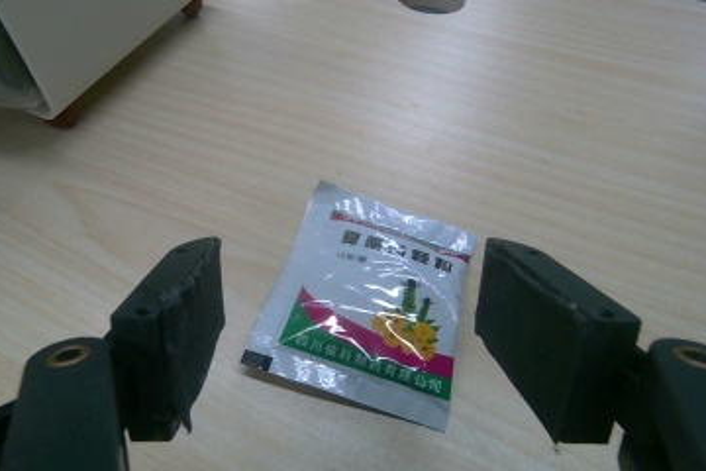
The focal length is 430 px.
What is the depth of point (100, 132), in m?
0.214
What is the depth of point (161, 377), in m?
0.069
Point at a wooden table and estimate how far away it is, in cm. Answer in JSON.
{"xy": [585, 128], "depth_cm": 22.3}
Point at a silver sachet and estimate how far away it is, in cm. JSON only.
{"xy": [367, 303], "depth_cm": 15.1}
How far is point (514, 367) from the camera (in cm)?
8.6
